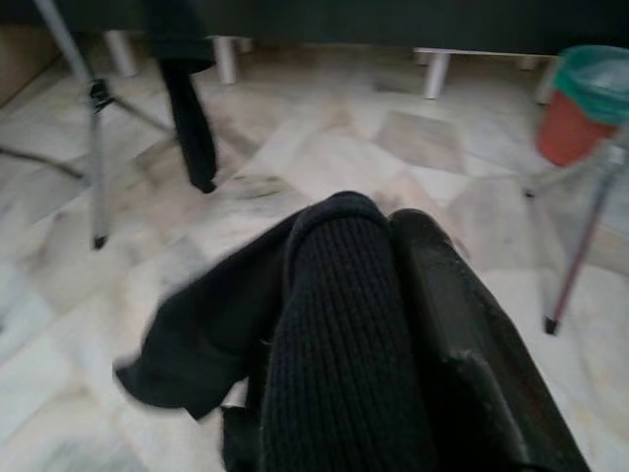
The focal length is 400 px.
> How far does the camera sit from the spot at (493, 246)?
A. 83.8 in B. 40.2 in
B. 40.2 in
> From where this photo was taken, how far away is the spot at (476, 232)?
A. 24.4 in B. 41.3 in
B. 41.3 in
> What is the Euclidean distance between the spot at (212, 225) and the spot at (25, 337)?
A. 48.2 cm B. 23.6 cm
A. 48.2 cm
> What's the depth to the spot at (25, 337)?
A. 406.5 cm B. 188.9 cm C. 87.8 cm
C. 87.8 cm
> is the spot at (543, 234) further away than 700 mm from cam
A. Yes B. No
A. Yes
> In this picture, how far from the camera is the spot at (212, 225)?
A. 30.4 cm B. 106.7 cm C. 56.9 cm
B. 106.7 cm
